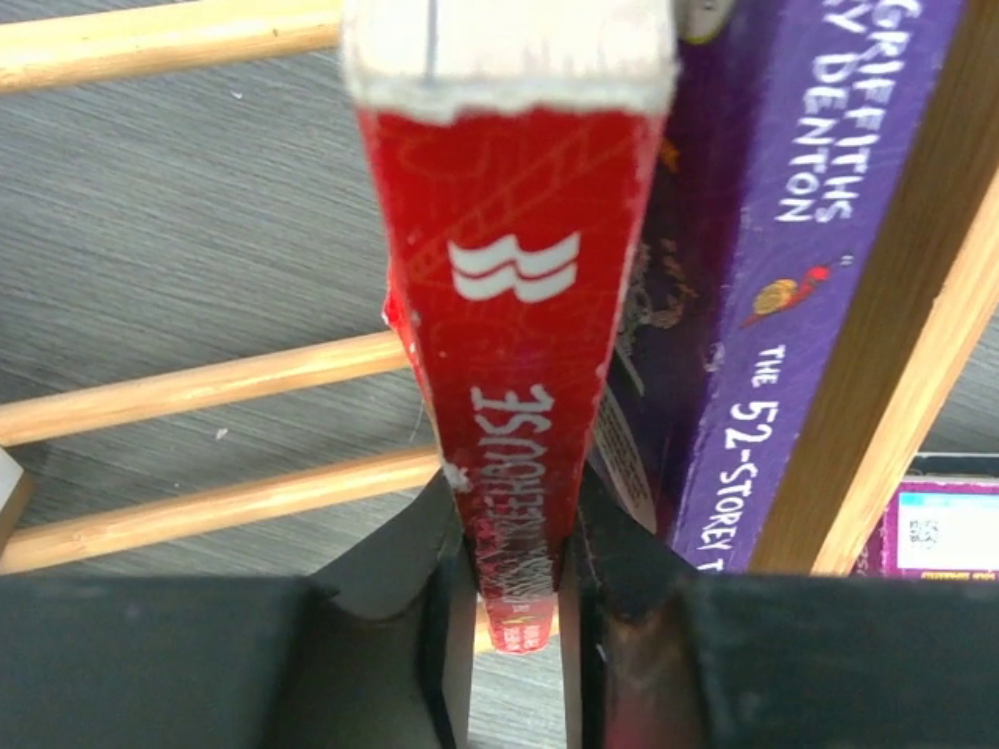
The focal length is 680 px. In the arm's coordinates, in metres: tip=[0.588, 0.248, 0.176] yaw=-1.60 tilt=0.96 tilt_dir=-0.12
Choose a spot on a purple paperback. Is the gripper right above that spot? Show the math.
Purple paperback: pixel (775, 234)
Where the gripper would land: (478, 450)
Error right in the picture ≈ 0.018 m
Error up in the picture ≈ 0.028 m
Picture right, in the arm's axes = (cos(yaw), sin(yaw)) = (cos(-1.60), sin(-1.60)) = (-0.029, -1.000)
Picture up, in the arm's axes = (-sin(yaw), cos(yaw)) = (1.000, -0.029)
Move = error right × picture right + error up × picture up = 0.018 × (-0.029, -1.000) + 0.028 × (1.000, -0.029) = (0.027, -0.019) m
New position = tip + move = (0.588, 0.248) + (0.027, -0.019) = (0.615, 0.229) m
Distance to move = √(0.027² + (-0.019)²) = 0.033 m
Lined up (within 0.02 m)? 0.033 ≥ 0.02, so no
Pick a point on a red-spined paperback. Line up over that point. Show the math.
Red-spined paperback: pixel (519, 312)
Where the gripper would land: (478, 450)
Error right in the picture ≈ -0.010 m (as if seen from straight overhead; perspective puts the point's pixel right of the landing spot)
Error up in the picture ≈ 0.017 m
Picture right, in the arm's axes = (cos(yaw), sin(yaw)) = (cos(-1.60), sin(-1.60)) = (-0.029, -1.000)
Picture up, in the arm's axes = (-sin(yaw), cos(yaw)) = (1.000, -0.029)
Move = error right × picture right + error up × picture up = -0.010 × (-0.029, -1.000) + 0.017 × (1.000, -0.029) = (0.017, 0.010) m
New position = tip + move = (0.588, 0.248) + (0.017, 0.010) = (0.605, 0.258) m
Distance to move = √(0.017² + 0.010²) = 0.01972 m
Lined up before the move (within 0.02 m)? 0.01972 < 0.02, so yes
